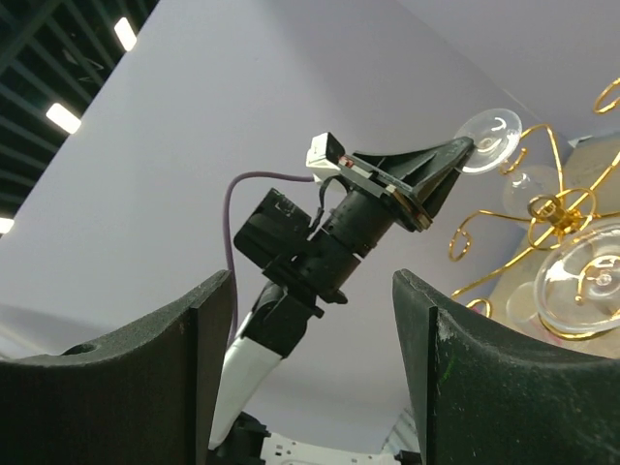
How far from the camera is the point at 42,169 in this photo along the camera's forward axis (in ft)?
8.951

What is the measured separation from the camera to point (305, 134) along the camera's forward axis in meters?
0.815

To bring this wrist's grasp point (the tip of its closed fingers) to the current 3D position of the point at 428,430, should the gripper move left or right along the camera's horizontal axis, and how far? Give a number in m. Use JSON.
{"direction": "right", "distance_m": 0.032}

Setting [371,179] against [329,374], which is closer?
[371,179]

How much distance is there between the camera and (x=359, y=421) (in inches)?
32.89

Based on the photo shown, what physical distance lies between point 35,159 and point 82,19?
1003mm

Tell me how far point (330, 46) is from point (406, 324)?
81.8 cm

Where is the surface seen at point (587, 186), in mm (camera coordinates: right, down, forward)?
(543, -103, 753)

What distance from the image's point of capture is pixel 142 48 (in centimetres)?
76.8

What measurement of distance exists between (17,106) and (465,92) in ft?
8.262

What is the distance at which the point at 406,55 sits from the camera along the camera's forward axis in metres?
0.838

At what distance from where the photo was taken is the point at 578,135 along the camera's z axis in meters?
0.864

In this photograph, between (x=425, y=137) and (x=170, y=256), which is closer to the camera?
(x=170, y=256)

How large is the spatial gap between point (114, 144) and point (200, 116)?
0.594 ft

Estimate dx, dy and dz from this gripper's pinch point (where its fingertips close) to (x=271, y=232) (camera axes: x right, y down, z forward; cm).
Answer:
(-4.4, -2.1, 23.5)

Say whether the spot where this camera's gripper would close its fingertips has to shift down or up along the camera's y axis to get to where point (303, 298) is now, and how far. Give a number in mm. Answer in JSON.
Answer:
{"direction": "down", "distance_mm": 49}

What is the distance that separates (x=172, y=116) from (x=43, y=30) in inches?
77.52

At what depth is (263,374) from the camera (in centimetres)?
43.7

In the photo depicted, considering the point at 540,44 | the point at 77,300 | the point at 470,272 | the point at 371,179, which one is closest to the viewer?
the point at 371,179

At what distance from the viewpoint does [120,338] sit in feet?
0.272

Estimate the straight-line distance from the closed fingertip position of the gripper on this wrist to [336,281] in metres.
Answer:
0.248

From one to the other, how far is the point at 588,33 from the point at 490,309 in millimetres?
528

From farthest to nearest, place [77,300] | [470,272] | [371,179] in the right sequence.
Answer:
[470,272]
[77,300]
[371,179]

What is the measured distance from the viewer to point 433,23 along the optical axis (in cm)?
82.7

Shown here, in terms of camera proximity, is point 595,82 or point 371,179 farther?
point 595,82

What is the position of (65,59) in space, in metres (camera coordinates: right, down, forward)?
(-1.551, -1.100, 2.320)

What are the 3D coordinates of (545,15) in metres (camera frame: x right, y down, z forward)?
(0.404, -0.391, 0.662)
